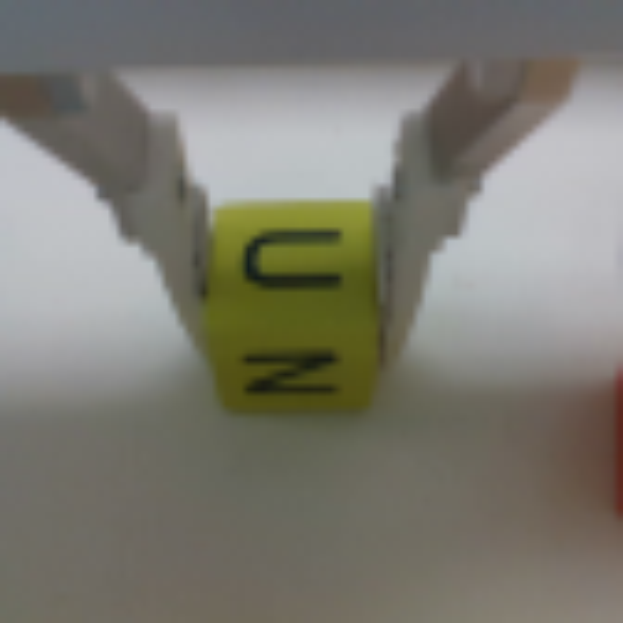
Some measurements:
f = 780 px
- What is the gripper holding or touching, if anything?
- A yellow block with letters on it
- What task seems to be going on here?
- The gripper seems to be picking up or placing a lettered block.
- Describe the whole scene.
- Two pale gripper fingers reach in from the top and close around a yellow block with the dark letters U and N on its visible faces. The surface below is plain and whitish-grey. Part of something red shows at the right edge.
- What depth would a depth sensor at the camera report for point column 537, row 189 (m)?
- 0.216 m
